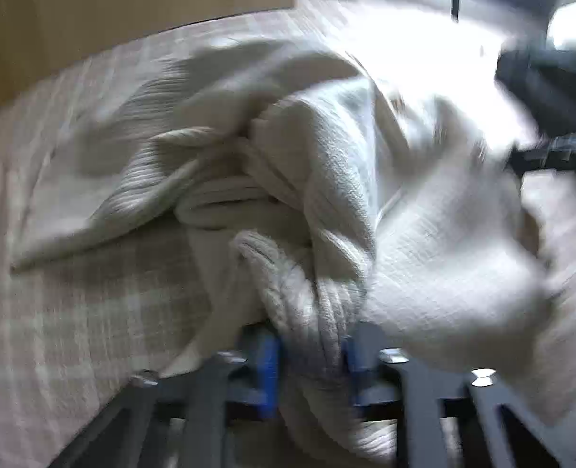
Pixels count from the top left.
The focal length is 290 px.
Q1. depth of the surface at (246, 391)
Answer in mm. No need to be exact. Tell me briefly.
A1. About 69 mm from the camera.

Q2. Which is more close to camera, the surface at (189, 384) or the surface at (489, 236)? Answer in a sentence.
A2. The surface at (189, 384) sits closer.

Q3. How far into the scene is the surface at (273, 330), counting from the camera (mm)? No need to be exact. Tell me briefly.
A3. 94 mm.

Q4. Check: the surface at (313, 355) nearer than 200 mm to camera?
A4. Yes.

